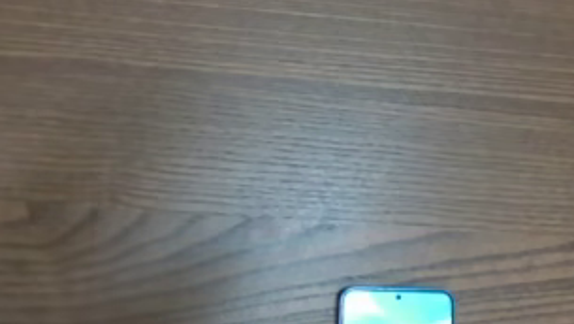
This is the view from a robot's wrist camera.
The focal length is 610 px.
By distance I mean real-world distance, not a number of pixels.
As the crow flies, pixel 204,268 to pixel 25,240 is 10.6 cm.
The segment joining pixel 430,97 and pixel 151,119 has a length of 18.2 cm.
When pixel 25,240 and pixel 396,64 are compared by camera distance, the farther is pixel 396,64.
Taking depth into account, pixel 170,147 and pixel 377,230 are 14.1 cm apart.
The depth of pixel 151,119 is 37.8 cm.
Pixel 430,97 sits 41.1 cm from the camera.
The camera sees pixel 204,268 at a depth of 37.1 cm.
